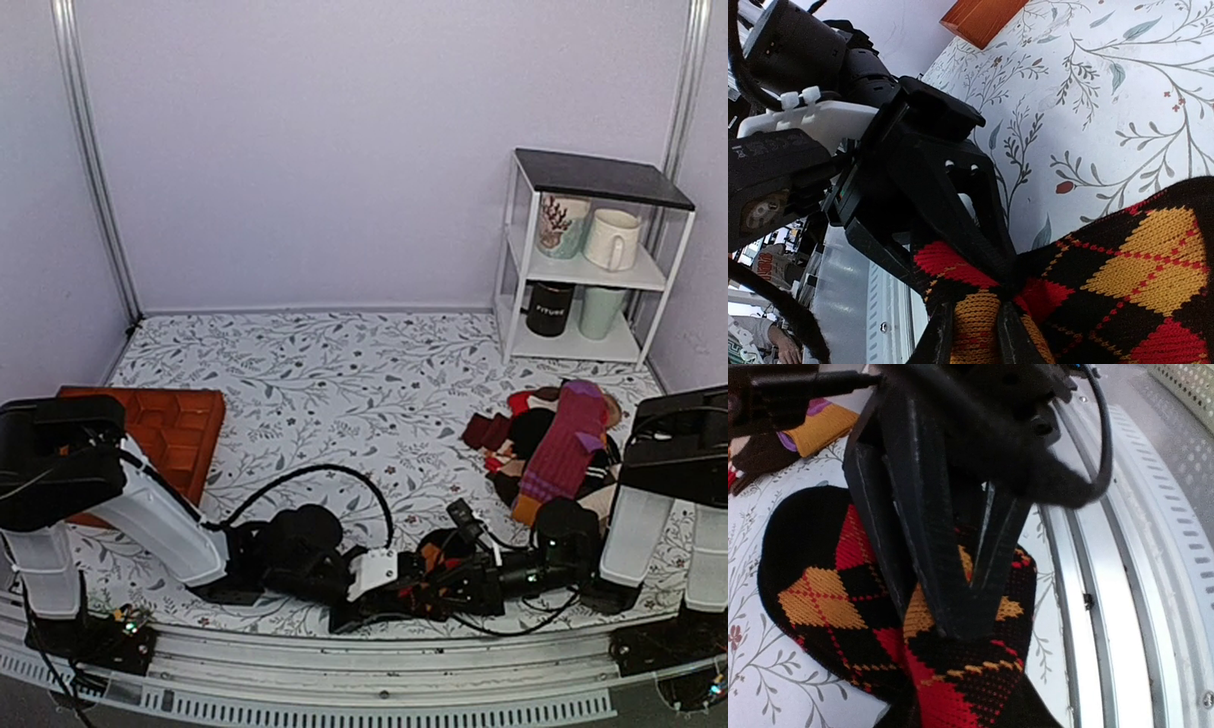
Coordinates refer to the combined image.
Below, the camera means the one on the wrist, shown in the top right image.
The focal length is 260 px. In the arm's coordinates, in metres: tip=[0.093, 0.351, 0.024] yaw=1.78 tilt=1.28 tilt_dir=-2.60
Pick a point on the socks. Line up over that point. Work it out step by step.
Socks: pixel (1153, 257)
Where the gripper would land: (975, 312)
Gap right in the picture ≈ 0.065 m
Gap up in the picture ≈ 0.004 m
Picture right, in the arm's axes = (cos(yaw), sin(yaw)) = (cos(1.78), sin(1.78)) = (-0.208, 0.978)
Picture up, in the arm's axes = (-sin(yaw), cos(yaw)) = (-0.978, -0.208)
Move = gap right × picture right + gap up × picture up = 0.065 × (-0.208, 0.978) + 0.004 × (-0.978, -0.208) = (-0.017, 0.063) m
Goal = tip + move = (0.093, 0.351) + (-0.017, 0.063) = (0.076, 0.414) m
Distance to move = √((-0.017)² + 0.063²) = 0.065 m
Lined up to begin with (within 0.02 m)? 0.065 ≥ 0.02, so no
